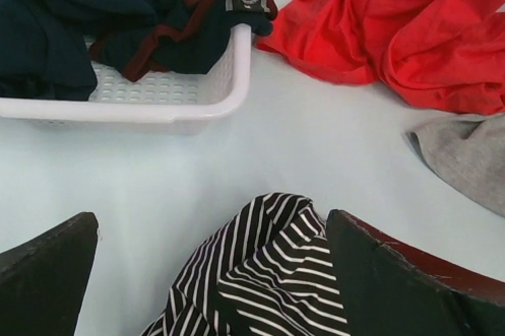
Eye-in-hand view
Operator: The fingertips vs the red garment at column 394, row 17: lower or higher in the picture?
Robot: In the picture, the fingertips appear lower than the red garment at column 394, row 17.
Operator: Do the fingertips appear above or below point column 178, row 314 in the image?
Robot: In the image, the fingertips are above point column 178, row 314.
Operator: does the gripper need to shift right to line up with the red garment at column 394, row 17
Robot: Yes.
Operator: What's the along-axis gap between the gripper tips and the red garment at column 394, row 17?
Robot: I'd say 13.3 in.
